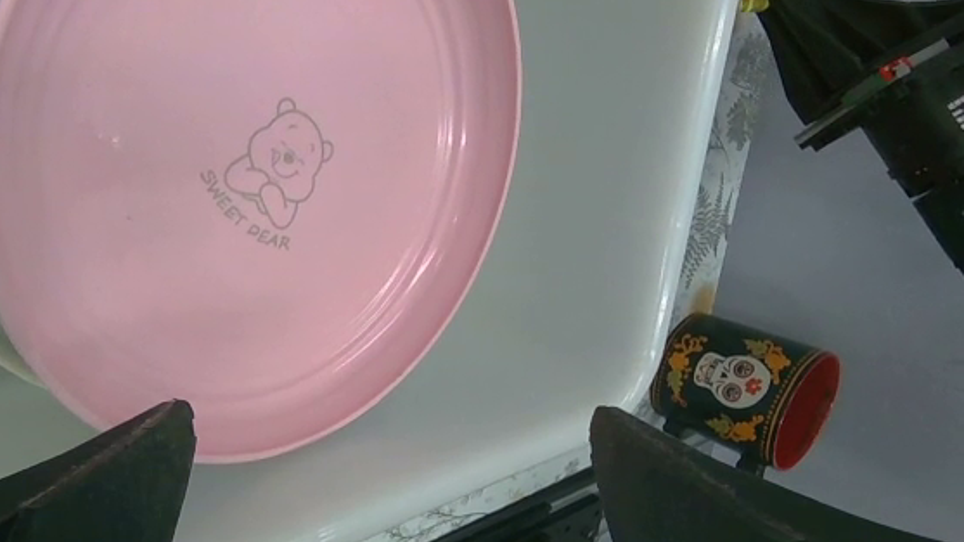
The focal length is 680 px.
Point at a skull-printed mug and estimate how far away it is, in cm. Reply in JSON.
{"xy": [746, 387], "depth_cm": 52.9}
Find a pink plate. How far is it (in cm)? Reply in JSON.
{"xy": [243, 122], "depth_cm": 20.9}
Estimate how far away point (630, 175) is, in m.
0.306
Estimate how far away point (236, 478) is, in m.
0.237
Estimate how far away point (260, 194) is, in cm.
22.3
